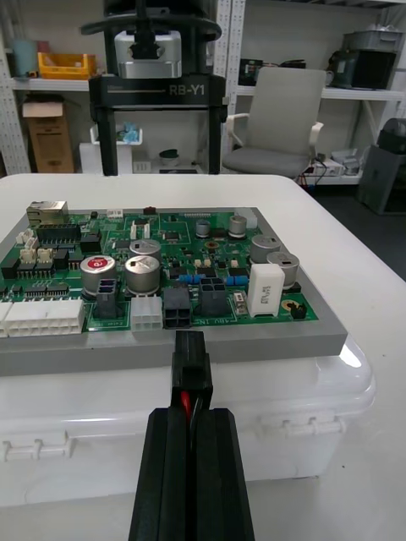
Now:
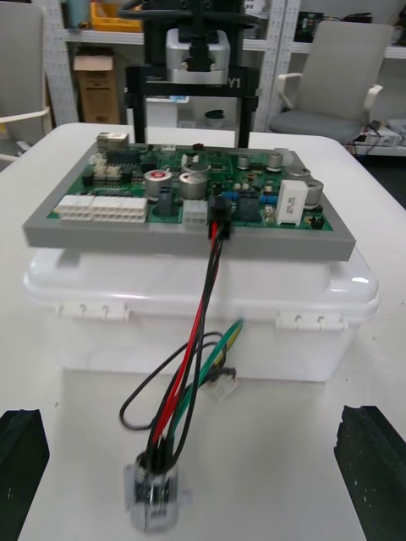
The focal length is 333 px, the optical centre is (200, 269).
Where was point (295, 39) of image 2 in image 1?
[239, 83]
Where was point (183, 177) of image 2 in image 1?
[129, 264]
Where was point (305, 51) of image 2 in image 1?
[250, 94]
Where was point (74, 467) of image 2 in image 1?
out of view
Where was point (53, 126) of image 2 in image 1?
[4, 173]
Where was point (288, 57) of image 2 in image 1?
[234, 99]
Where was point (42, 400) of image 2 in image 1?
out of view
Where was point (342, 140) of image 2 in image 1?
[292, 174]
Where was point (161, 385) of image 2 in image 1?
[123, 512]
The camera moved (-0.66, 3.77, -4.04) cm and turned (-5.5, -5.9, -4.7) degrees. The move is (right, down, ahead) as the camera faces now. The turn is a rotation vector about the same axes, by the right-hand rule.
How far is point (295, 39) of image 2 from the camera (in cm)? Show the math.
In image 1: (239, 83)
Lens distortion: too large to triangulate
Depth by eye ≈ 225.6 cm
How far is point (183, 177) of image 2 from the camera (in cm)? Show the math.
In image 1: (129, 264)
Lens distortion: small
With the camera's turn undone = (129, 264) rotated by (5.5, 5.9, 4.7) degrees = (166, 228)
Shift in y = 228 − 177 = 51 px
Pixels from centre = 228 − 269 = -41 px
Depth = (focal length × move down − pixels from centre × move ahead) ÷ shift = (333 × 3.77 − (-41) × (-4.04)) ÷ 51 = (1255.41 − 165.64) ÷ 51 = 1089.77 ÷ 51 = 21.4 cm
